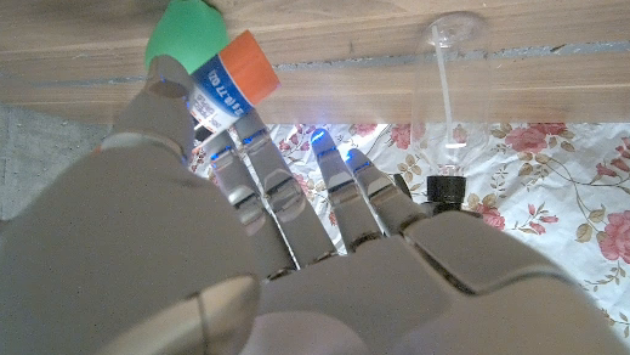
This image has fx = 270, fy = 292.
Seen from the camera, the spot at pixel 619,22 lies at a depth of 22.1 cm.
Of the spot at pixel 119,90 and the spot at pixel 532,67, the one sitting further away is the spot at pixel 119,90.
The estimated distance from the spot at pixel 607,141 to the spot at pixel 119,90 is 81.7 cm.
Straight-line distance, the spot at pixel 619,22 to the spot at pixel 532,163: 29.4 cm.
The direct distance between the spot at pixel 532,67 and the spot at pixel 340,27 works out to 21.8 cm.
The photo places the spot at pixel 340,27 at a depth of 25.3 cm.
